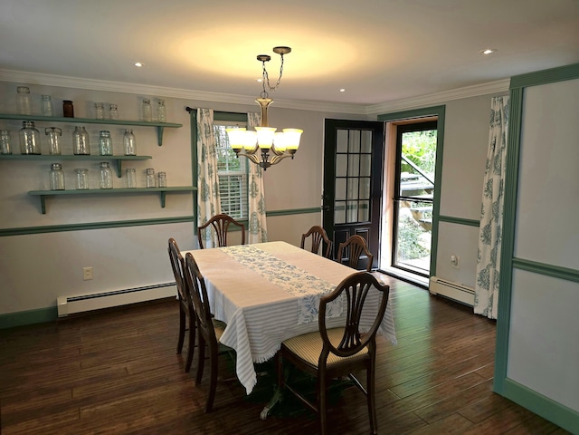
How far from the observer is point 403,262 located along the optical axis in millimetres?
5887

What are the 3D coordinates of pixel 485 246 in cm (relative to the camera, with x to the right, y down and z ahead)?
(200, 29, 397)

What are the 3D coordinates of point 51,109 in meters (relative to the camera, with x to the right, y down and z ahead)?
(-2.23, -1.01, 3.64)

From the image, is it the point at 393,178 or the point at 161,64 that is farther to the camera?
the point at 393,178

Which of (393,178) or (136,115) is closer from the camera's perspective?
(136,115)

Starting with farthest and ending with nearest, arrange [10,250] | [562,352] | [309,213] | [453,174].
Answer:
[309,213], [453,174], [10,250], [562,352]

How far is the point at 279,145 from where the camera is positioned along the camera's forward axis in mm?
2822

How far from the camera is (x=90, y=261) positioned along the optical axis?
13.3 ft

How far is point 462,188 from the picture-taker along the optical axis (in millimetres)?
4324

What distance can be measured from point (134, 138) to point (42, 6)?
6.90 ft

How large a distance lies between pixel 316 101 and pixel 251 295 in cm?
338

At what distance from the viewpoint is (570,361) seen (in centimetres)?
229

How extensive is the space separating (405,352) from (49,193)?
3.51 m

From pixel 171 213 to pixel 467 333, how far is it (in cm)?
330

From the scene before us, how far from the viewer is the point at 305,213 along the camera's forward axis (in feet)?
17.4

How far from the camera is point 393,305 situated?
14.2 feet

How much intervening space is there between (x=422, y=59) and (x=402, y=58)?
0.17 meters

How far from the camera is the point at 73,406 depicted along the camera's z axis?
2.52m

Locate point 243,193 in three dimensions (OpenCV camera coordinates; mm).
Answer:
(-568, -298, 4836)

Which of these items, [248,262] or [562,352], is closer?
[562,352]

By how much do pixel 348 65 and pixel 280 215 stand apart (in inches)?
93.0

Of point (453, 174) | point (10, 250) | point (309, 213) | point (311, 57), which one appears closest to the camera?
point (311, 57)

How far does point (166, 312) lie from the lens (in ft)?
13.5
